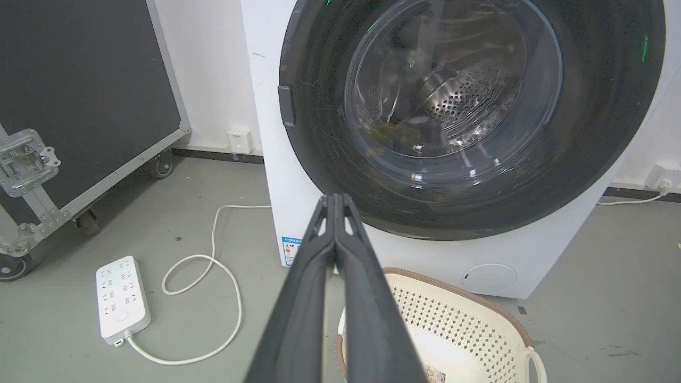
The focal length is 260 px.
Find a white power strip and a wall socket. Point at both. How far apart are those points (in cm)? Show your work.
White power strip: pixel (121, 298), depth ≈ 61.3 cm
Wall socket: pixel (240, 137), depth ≈ 113.3 cm
Offset across the image ≈ 49.6 cm
Depth offset = 113.3 − 61.3 = 52.0 cm
Total distance = √(offset across the image² + depth offset²) = √(49.6² + 52.0²) = 71.9 cm
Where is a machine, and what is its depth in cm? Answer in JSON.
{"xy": [459, 110], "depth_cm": 43.0}
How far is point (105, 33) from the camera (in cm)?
72.5
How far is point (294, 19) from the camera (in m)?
0.34
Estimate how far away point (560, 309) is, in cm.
61.5
